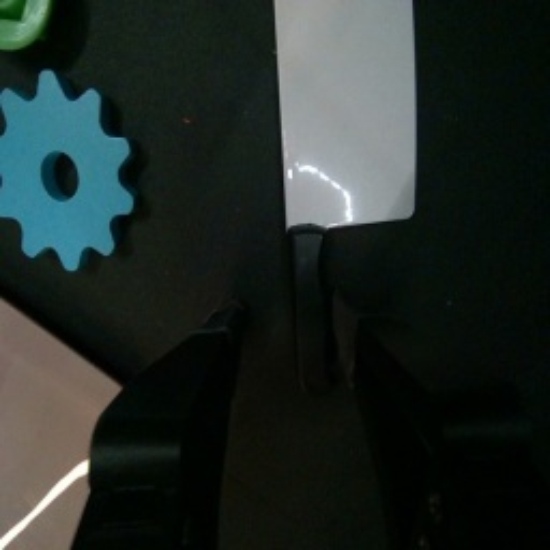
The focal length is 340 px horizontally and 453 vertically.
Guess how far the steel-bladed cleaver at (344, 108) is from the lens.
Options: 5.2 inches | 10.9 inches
5.2 inches
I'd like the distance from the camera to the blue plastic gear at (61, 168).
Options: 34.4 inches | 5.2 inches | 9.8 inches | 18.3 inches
5.2 inches
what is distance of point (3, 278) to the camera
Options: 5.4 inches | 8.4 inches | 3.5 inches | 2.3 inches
5.4 inches
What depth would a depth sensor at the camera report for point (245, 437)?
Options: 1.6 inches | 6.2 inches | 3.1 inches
6.2 inches
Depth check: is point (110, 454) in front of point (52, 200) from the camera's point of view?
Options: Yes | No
Yes
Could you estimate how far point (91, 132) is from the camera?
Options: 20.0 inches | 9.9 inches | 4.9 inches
4.9 inches
